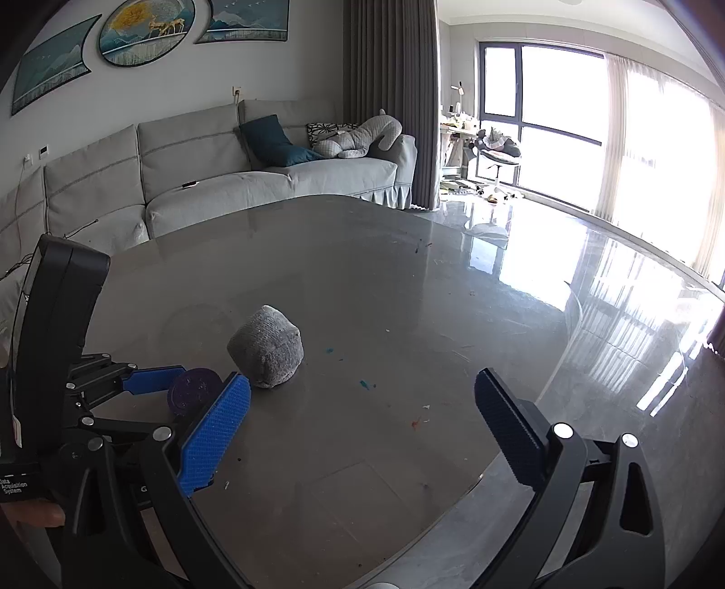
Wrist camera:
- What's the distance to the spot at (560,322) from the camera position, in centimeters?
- 25.1 cm
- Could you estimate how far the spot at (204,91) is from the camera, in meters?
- 1.339 m
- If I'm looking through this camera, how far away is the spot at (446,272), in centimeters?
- 34.1 cm
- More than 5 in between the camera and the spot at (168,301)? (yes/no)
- Yes
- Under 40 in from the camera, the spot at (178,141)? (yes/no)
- No
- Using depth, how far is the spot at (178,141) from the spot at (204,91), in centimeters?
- 51.3 cm
